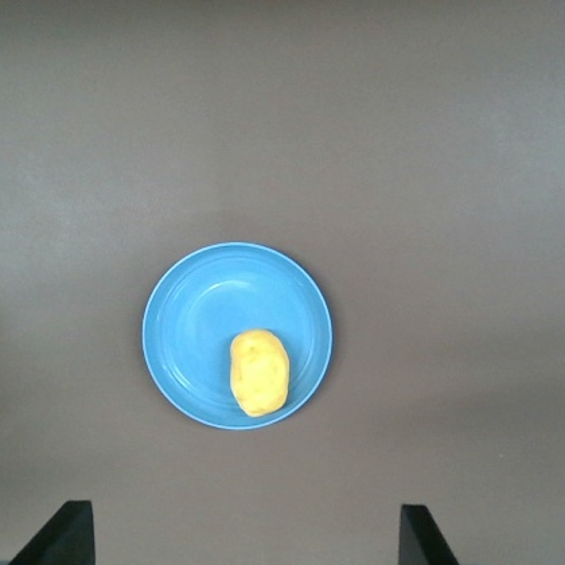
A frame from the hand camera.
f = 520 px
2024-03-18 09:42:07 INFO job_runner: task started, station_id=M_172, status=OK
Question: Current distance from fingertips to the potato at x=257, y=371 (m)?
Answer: 0.360

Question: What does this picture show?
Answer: A yellow, potato-like object sits on a round blue plate on a plain grey-brown surface, with two dark gripper fingers at the bottom edge.

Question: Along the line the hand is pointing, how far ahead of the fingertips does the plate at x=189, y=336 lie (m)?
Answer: 0.403

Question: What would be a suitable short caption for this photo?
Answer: Yellow lump on a blue plate

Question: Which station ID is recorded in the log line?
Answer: M_172

